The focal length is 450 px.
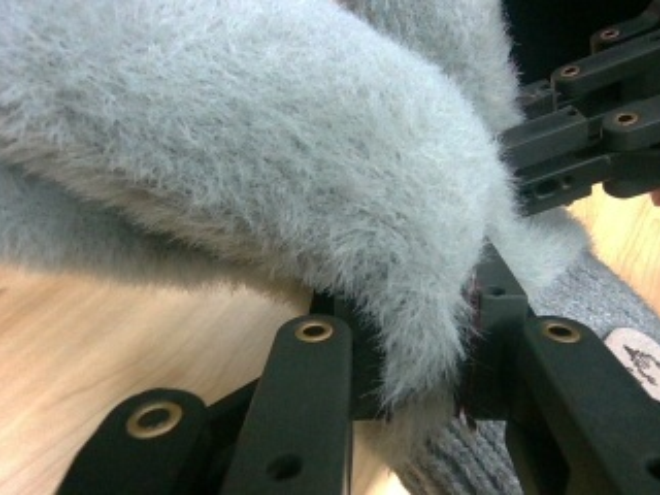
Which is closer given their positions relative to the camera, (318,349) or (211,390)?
(318,349)

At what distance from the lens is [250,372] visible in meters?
0.223

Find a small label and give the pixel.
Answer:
[642,361]

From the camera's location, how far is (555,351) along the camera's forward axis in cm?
6.3

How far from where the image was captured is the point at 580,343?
0.065m

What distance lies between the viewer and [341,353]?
2.58 inches

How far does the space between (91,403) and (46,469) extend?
0.028 metres

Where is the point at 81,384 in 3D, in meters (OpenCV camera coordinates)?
(-0.109, 0.061, 0.207)

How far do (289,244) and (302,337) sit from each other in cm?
1.8

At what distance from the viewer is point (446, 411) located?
3.31 inches

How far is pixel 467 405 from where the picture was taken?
0.267ft

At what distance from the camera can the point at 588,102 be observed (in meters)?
0.127

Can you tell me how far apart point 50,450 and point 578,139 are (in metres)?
0.223

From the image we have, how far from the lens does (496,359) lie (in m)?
0.078

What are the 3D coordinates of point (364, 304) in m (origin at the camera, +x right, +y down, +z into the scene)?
(0.006, 0.010, 0.081)

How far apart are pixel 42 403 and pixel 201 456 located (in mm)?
183

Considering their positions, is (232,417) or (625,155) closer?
(232,417)
